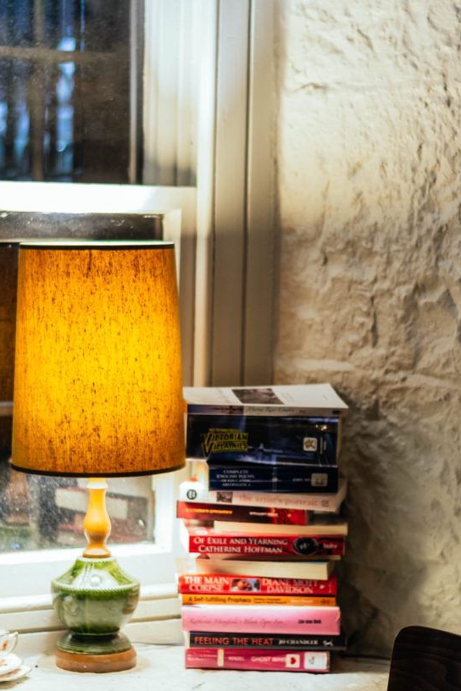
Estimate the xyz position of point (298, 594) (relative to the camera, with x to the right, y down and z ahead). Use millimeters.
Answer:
(128, 469, 3504)

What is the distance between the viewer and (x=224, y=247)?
3828 millimetres

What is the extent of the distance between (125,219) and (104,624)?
0.84 m

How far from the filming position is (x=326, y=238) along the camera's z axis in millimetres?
3764

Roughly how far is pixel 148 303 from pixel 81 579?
58 centimetres

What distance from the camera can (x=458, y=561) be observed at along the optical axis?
138 inches

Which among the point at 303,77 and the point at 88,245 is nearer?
the point at 88,245

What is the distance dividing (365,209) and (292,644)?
86cm

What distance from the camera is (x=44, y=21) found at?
142 inches

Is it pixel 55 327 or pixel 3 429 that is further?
pixel 3 429

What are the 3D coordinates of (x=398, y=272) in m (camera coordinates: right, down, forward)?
(0.33, -0.14, 3.61)

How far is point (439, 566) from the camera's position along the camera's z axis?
3550 mm

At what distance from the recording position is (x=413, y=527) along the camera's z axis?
3.61 metres

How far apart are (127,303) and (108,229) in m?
0.66

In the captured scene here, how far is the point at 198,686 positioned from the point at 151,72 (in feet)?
4.11

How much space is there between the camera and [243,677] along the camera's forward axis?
11.3 feet

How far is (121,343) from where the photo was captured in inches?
123

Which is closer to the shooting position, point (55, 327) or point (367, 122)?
point (55, 327)

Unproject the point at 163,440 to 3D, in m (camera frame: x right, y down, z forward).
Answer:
(-0.11, 0.16, 3.20)

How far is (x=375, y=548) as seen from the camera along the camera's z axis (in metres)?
3.69

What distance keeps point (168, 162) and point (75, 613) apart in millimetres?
982
